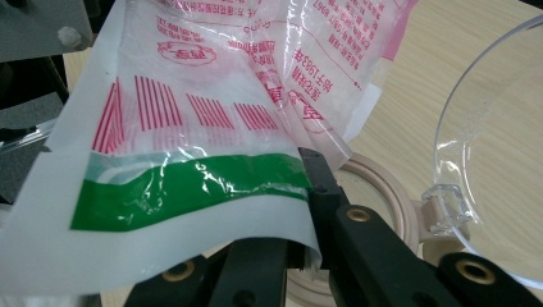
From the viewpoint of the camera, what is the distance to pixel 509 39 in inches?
3.67

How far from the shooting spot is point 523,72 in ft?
0.334

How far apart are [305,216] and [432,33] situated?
389 millimetres

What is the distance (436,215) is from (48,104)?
179.0 centimetres

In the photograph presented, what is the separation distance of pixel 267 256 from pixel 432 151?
9.77 inches

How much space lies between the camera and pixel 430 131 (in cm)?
26.9

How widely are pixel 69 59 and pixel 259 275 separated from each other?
0.466 metres

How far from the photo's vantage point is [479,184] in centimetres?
23.3

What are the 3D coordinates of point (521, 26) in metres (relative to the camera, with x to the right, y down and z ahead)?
(0.081, -0.041, 0.089)

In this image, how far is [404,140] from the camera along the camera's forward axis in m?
0.266

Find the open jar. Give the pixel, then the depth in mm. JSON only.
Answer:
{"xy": [384, 192], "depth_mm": 141}

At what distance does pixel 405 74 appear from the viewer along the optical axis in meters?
0.318

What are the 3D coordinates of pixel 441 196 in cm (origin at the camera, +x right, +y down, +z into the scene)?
(7.4, 1.8, 12.0)

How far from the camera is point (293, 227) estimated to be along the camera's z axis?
72 millimetres

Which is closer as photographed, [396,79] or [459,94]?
[459,94]

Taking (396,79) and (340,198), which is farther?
(396,79)

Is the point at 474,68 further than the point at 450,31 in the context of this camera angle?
No

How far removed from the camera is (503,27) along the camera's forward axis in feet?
1.163
